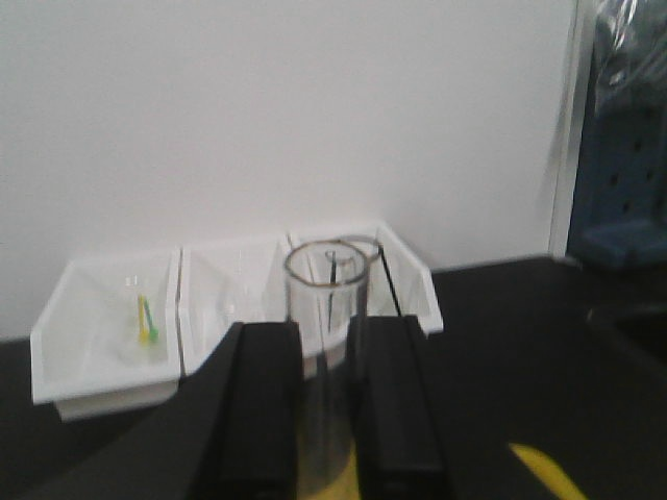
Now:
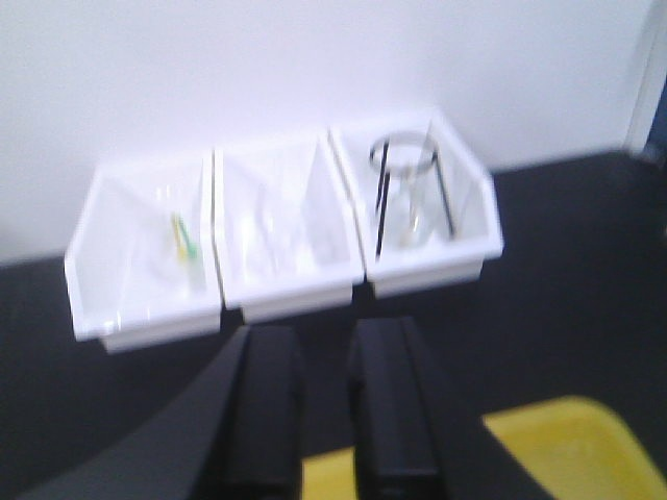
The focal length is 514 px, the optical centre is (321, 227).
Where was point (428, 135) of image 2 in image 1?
[376, 236]
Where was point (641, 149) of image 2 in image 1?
[562, 256]
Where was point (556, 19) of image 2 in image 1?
[478, 145]
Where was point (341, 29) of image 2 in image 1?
[301, 144]
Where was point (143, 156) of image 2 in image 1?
[116, 247]
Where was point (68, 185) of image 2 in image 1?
[40, 272]
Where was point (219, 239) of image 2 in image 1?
[183, 315]
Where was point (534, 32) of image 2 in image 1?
[461, 155]
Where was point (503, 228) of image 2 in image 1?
[445, 320]
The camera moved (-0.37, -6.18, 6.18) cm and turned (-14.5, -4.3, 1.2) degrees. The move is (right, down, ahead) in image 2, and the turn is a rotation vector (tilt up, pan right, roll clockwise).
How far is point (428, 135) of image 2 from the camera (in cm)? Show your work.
In image 1: (376, 236)
Lens distortion: small
Corrected for the turn = (376, 236) rotated by (14.5, 4.3, -1.2) degrees = (417, 101)
Shift in y = 101 - 135 = -34 px
Pixels from centre = 101 - 227 = -126 px
Depth = (focal length * move down - pixels from centre * move ahead) / shift = (514 * (-6.18) - (-126) * 6.18) / (-34) = (-3176.52 - (-778.68)) / (-34) = -2397.84 / (-34) = 70.5 cm
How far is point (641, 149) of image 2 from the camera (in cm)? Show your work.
In image 1: (562, 256)
Lens distortion: small
Corrected for the turn = (562, 256) rotated by (14.5, 4.3, -1.2) degrees = (616, 117)
Shift in y = 117 - 149 = -32 px
Pixels from centre = 117 - 227 = -110 px
Depth = (focal length * move down - pixels from centre * move ahead) / shift = (514 * (-6.18) - (-110) * 6.18) / (-32) = (-3176.52 - (-679.8)) / (-32) = -2496.72 / (-32) = 78.0 cm
